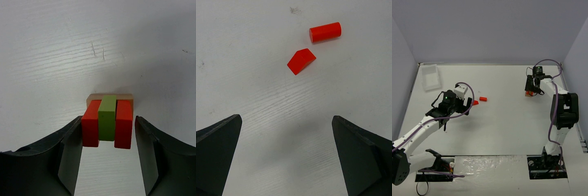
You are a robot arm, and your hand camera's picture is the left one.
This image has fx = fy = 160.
### What's the grasp width for the green stick at (x=107, y=116) in cm?
1.3 cm.

### What is the depth value of the green stick at (x=107, y=116) in cm?
12.2 cm.

